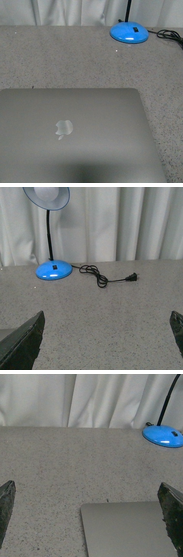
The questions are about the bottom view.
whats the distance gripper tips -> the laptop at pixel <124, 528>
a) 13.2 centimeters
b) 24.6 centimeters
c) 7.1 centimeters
b) 24.6 centimeters
